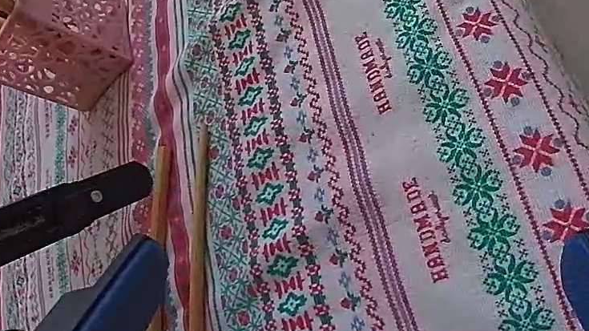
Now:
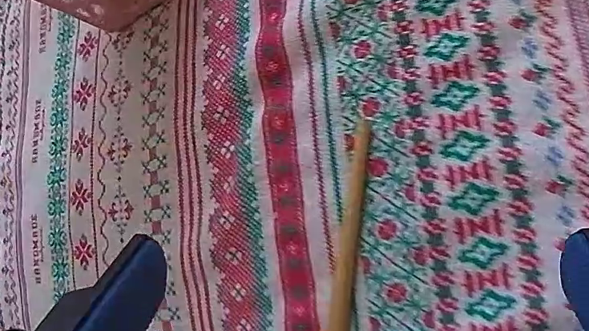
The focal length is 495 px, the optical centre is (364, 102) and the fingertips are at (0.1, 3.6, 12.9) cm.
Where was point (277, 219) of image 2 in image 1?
[168, 204]
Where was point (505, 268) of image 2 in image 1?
[282, 201]
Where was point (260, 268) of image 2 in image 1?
[162, 239]
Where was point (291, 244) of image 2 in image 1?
[175, 217]
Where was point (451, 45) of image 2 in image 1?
[246, 64]
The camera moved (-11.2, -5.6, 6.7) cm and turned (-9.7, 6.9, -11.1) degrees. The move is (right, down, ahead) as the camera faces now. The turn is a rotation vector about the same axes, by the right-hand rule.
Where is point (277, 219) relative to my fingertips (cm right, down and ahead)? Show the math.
Same point in image 1: (168, 204)
Lens distortion: too large to triangulate
Depth by eye ≈ 18.0 cm
Right of the camera = (x - centre x) × depth / focal length = (277 - 364) × 18.0 / 495 = -3.2 cm
Down from the camera = (y - centre y) × depth / focal length = (219 - 102) × 18.0 / 495 = 4.3 cm
From the fingertips = (right, down, depth) - fingertips = (-3.2, 4.3, 18.0) - (0.1, 3.6, 12.9) = (-3.3, 0.7, 5.1) cm
Between the fingers? no
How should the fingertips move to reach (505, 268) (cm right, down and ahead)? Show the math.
Same point in image 1: (282, 201)
Lens distortion: large, but it has little effect on this depth
With the camera's turn undone = (282, 201) rotated by (9.7, -6.9, 11.1) degrees = (212, 94)
Parallax in x = 212 - 505 = -293 px
Pixels from centre = 212 - 364 = -152 px
Depth = (focal length × move right - pixels from centre × move ahead) / parallax = (495 × (-11.2) - (-152) × 6.7) / (-293) = (-5544 - (-1018.4)) / (-293) = -4525.6 / (-293) = 15.4 cm
Right of the camera ≈ 4.7 cm
Down from the camera ≈ 5.6 cm
From the fingertips = (right, down, depth) - fingertips = (4.7, 5.6, 15.4) - (0.1, 3.6, 12.9) = (4.6, 2.0, 2.5) cm
Between the fingers? no
